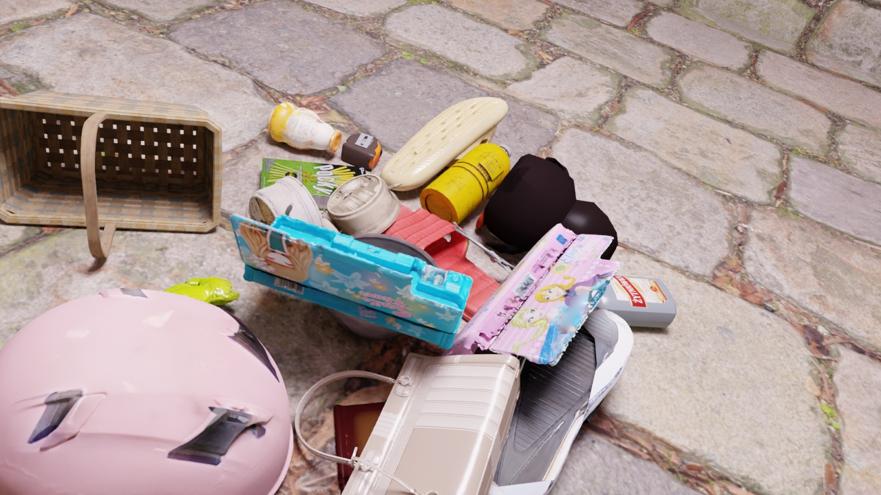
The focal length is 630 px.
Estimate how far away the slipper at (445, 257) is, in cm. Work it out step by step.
Opposite edges: (401, 207), (487, 299)
Physical size across the view ≈ 16.4 cm
Size in pixels = √((487 - 401)² + (299 - 207)²) = 126 px
Depth = focal length · physical size / size in pixels = 630 · 16.4 / 126 = 82.0 cm
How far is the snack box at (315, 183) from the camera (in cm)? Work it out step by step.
Opposite edges: (262, 163), (366, 172)
Physical size across the view ≈ 14.8 cm
Size in pixels = √((366 - 262)² + (172 - 163)²) = 104 px
Depth = focal length · physical size / size in pixels = 630 · 14.8 / 104 = 89.7 cm
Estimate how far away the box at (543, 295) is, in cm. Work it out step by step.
Opposite edges: (445, 354), (611, 237)
Physical size across the view ≈ 22.8 cm
Size in pixels = √((611 - 445)² + (354 - 237)²) = 203 px
Depth = focal length · physical size / size in pixels = 630 · 22.8 / 203 = 70.8 cm
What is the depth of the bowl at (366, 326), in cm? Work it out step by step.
Opposite edges: (404, 240), (353, 332)
Physical size across the view ≈ 12.2 cm
Size in pixels = √((404 - 353)² + (332 - 240)²) = 105 px
Depth = focal length · physical size / size in pixels = 630 · 12.2 / 105 = 73.2 cm
